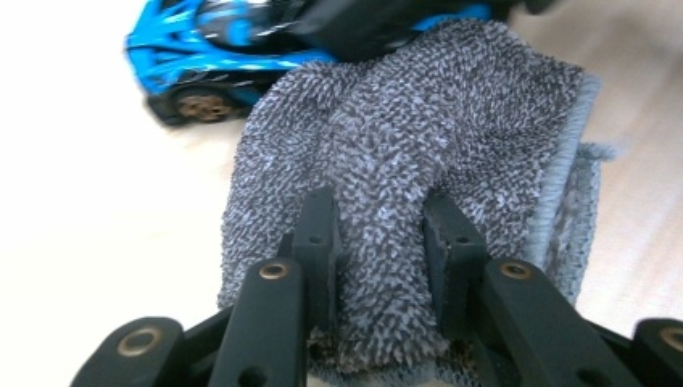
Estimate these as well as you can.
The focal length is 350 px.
1. right or left: where does the grey terry cloth at [456, 116] have to go to get to the wheel at [205, 105]?
left
2. To get the grey terry cloth at [456, 116] over to the car at [211, 49], would it have to go right or left in the image?
left
3. Is the 0.05 m opening of the gripper too small for the wheel at [205, 105]?
no
4. Should the grey terry cloth at [456, 116] go down or up in the frame in order to reach the car at [211, 49]?
up
